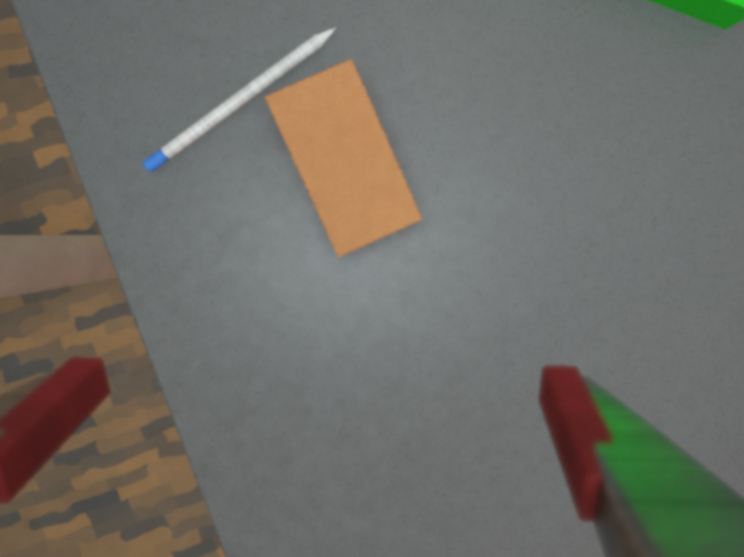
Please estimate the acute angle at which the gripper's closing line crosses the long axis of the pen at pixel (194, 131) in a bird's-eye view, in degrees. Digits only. 37
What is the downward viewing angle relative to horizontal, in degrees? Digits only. 85
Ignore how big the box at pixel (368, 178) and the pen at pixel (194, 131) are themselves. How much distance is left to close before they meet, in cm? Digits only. 1.3
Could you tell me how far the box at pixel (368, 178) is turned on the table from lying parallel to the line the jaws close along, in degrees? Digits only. 65
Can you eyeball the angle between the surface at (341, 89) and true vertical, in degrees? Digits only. 90
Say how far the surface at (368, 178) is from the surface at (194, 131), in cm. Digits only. 11.4
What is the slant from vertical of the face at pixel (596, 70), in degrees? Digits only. 90
